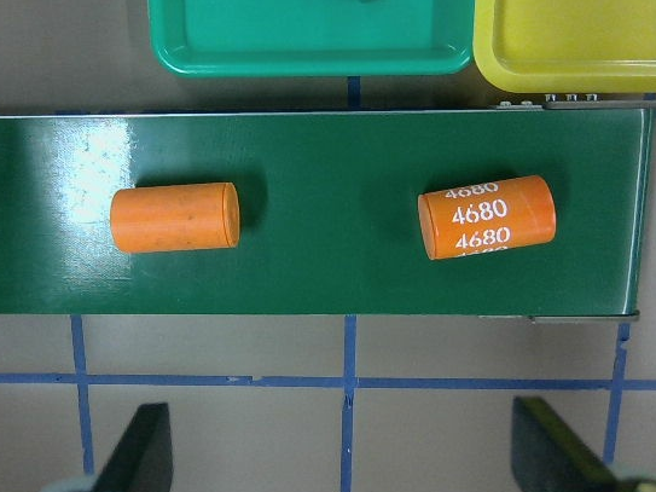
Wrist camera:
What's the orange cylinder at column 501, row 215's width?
It's about 46 mm across.
